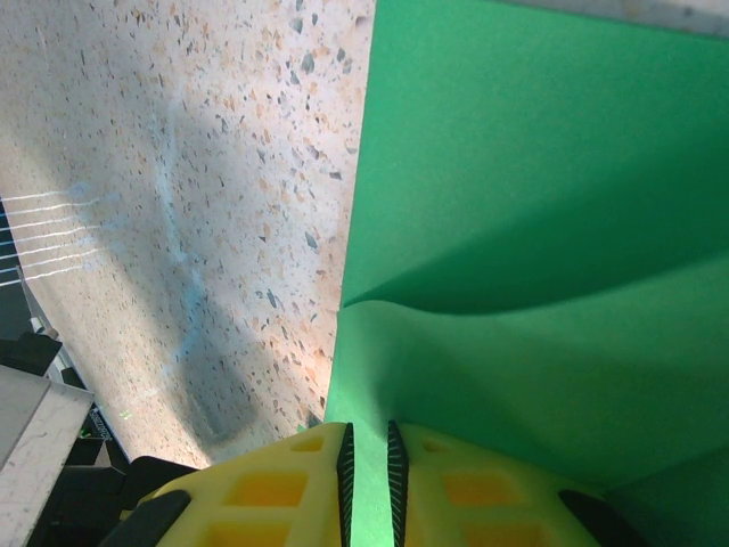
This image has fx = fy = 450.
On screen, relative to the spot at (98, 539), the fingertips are higher.
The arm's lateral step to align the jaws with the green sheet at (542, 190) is 0.02 meters right.
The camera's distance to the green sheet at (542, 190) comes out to 0.06 meters.
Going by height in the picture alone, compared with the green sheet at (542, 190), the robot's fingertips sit lower.
